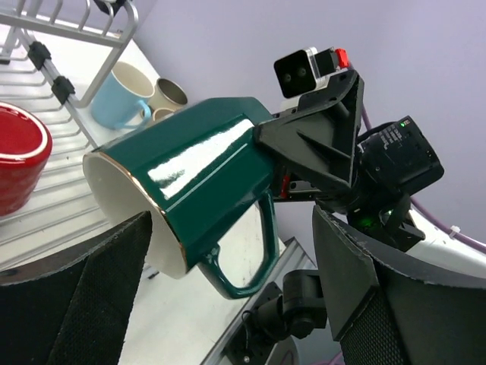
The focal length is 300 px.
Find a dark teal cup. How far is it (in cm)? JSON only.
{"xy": [194, 169], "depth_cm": 14.6}
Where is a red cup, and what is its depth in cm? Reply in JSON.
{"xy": [26, 140], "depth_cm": 27.9}
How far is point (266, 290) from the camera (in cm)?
59.2
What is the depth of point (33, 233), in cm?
35.9
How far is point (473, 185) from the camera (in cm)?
62.2
